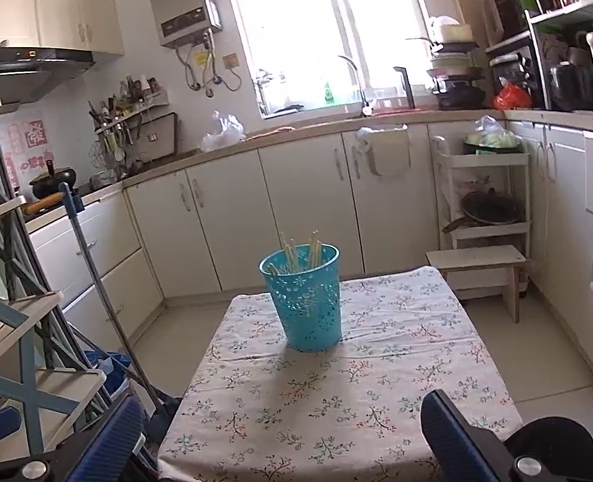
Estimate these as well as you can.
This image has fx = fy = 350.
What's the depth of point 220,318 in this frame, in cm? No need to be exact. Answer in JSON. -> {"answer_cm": 165}
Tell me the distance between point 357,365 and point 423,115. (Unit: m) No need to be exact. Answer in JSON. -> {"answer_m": 1.18}
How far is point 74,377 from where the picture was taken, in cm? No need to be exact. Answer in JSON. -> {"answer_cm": 50}
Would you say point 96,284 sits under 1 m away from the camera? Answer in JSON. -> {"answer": true}
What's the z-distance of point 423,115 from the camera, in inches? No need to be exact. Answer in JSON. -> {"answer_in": 53}
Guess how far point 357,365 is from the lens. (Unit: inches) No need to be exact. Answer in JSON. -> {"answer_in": 21}
